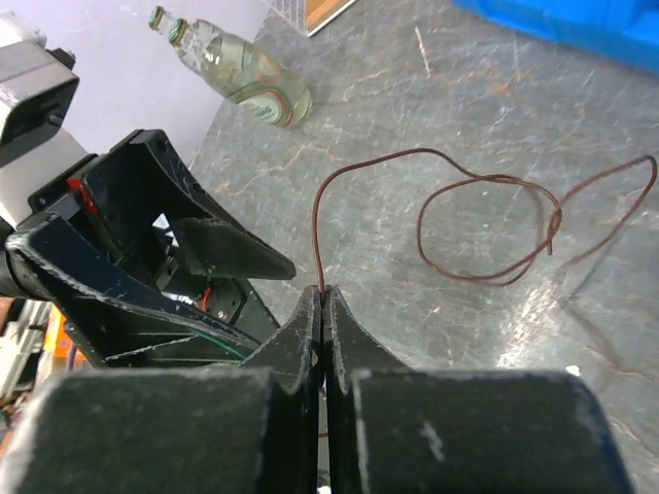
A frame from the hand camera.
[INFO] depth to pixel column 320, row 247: 41.7 cm
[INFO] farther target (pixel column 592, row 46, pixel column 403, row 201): pixel column 403, row 201
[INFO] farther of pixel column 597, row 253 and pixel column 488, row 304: pixel column 488, row 304
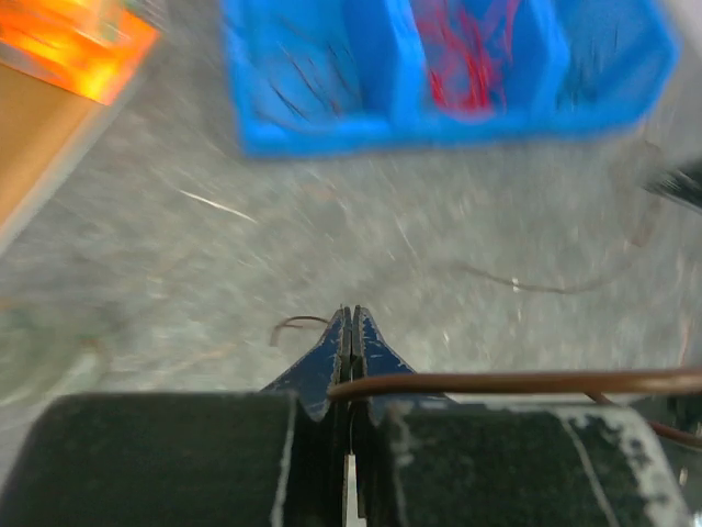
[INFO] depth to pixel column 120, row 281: 36.9 cm
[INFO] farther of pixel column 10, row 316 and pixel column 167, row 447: pixel column 10, row 316
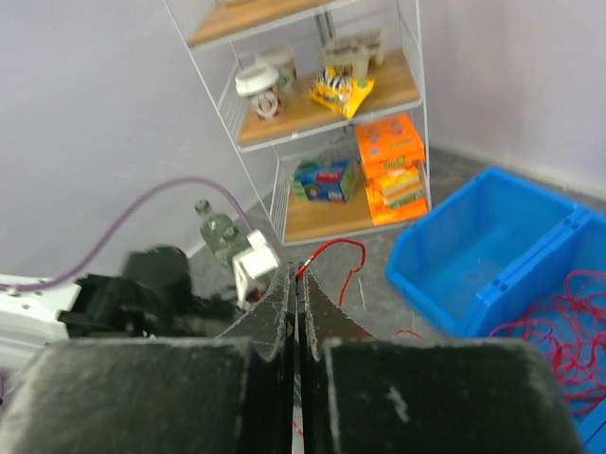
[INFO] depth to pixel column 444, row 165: 78.4 cm
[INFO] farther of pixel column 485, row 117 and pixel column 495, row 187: pixel column 485, row 117
